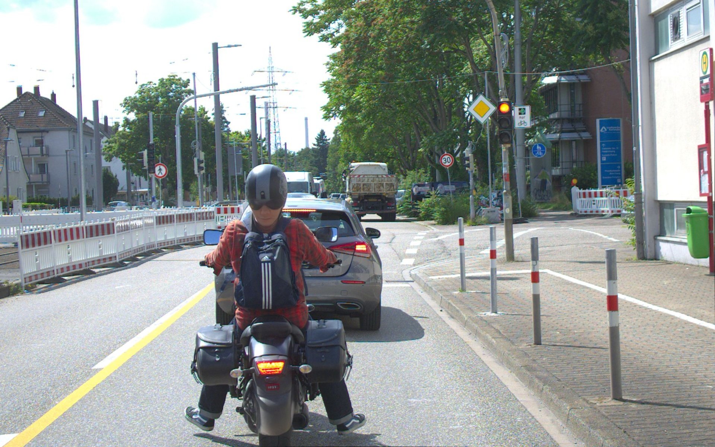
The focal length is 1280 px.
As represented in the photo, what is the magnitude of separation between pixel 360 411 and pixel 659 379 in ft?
8.60

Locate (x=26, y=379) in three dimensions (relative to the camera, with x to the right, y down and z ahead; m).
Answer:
(-2.74, 1.32, 10.62)

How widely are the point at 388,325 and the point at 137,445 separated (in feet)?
20.5

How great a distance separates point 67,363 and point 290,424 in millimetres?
5674

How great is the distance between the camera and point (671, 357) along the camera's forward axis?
1031 centimetres

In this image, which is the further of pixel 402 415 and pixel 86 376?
pixel 86 376

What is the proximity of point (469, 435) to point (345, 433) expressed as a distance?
3.16 ft

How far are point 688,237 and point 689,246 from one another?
47 centimetres

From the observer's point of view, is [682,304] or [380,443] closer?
[380,443]

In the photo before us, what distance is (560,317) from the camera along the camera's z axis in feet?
45.4

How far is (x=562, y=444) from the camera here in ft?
25.2

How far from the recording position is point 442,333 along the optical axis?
1374 centimetres

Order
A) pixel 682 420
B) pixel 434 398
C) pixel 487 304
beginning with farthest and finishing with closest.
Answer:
pixel 487 304
pixel 434 398
pixel 682 420

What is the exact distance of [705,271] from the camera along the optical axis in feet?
63.5

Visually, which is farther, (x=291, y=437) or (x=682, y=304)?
(x=682, y=304)

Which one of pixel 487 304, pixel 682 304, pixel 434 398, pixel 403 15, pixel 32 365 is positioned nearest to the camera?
pixel 434 398

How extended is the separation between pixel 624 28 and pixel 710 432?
46365mm

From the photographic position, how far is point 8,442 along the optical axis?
7745 mm

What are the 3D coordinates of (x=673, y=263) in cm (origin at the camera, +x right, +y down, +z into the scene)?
(542, 75, 2175)

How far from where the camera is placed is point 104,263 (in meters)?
27.2

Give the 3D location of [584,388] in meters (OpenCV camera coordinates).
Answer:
(1.63, 1.19, 9.03)

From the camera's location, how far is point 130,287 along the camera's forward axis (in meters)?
21.8

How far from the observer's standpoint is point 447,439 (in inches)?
309
